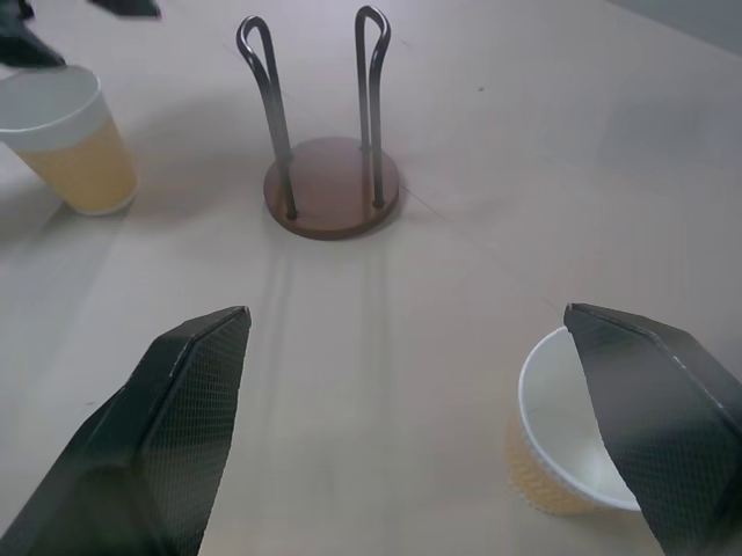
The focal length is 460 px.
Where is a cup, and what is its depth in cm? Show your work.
Pixel: (58, 126)
Edges: (22, 159), (114, 123)
Size in pixels = √((114 - 22)² + (159 - 123)²) = 99 px
Real size ≈ 6.1 cm
Distance from the camera = focal length · real size / size in pixels = 460 · 6.1 / 99 = 28.3 cm
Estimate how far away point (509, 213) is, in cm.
34.2
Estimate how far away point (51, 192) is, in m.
0.36
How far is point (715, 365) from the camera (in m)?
0.07
